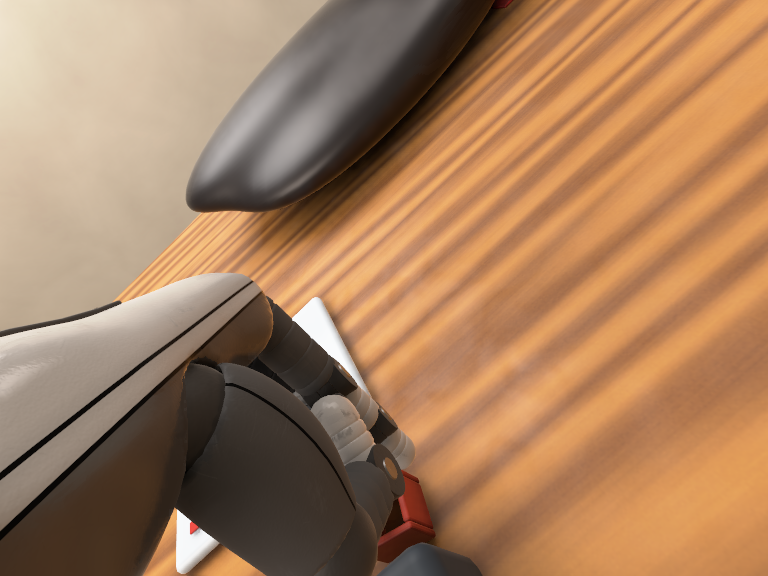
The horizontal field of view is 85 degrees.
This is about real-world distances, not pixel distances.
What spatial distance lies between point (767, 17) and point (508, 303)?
27.0 cm

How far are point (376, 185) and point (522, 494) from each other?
0.367 m

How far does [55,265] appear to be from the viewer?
1.594 m

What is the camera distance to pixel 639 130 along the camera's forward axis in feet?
0.989

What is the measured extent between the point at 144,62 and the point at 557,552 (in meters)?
1.737

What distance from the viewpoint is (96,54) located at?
1.346m

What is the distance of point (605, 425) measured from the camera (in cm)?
20.7

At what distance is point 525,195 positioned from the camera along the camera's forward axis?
33.3cm

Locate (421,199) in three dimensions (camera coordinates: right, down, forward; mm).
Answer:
(38, -89, 418)

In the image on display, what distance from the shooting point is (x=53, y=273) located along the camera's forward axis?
1.605 metres

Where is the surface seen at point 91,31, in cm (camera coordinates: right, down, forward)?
(-92.1, -80.8, 131.5)

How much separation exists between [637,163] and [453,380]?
194 mm

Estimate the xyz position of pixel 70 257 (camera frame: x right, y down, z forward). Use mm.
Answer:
(-1202, -117, 1600)

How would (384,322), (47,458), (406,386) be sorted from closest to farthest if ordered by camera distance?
1. (47,458)
2. (406,386)
3. (384,322)

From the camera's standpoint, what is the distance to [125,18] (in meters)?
1.330

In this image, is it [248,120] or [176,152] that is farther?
[176,152]

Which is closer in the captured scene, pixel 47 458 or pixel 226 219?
pixel 47 458

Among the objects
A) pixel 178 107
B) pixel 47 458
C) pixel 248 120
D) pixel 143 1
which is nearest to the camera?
pixel 47 458

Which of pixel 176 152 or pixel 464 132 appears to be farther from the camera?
pixel 176 152

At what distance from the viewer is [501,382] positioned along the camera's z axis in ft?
0.832

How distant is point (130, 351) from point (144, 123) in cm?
173.4

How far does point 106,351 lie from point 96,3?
1.730m

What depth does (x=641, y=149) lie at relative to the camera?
0.953ft
